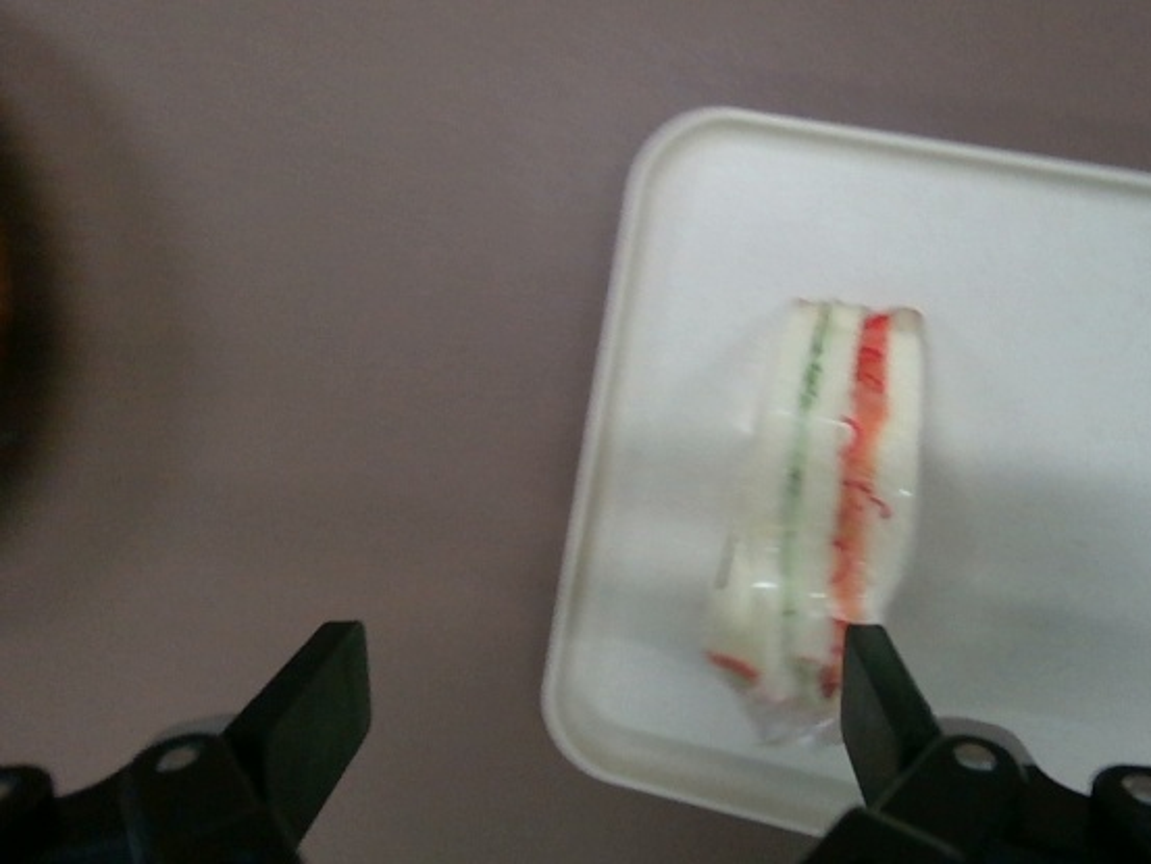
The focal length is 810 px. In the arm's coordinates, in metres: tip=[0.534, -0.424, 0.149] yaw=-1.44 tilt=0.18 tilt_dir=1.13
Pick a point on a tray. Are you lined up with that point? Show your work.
Tray: at (1124, 407)
Where the gripper would land: (698, 483)
Gap right in the image ≈ 0.153 m
Gap up in the image ≈ 0.030 m
Image right, in the arm's axes = (cos(yaw), sin(yaw)) = (cos(-1.44), sin(-1.44)) = (0.130, -0.991)
Image up, in the arm's axes = (-sin(yaw), cos(yaw)) = (0.991, 0.130)
Move = gap right × image right + gap up × image up = 0.153 × (0.130, -0.991) + 0.030 × (0.991, 0.130) = (0.050, -0.148) m
Target = tip + move = (0.534, -0.424) + (0.050, -0.148) = (0.584, -0.572) m
Length of the move = √(0.050² + (-0.148)²) = 0.156 m
Lined up (within 0.02 m)? 0.156 ≥ 0.02, so no
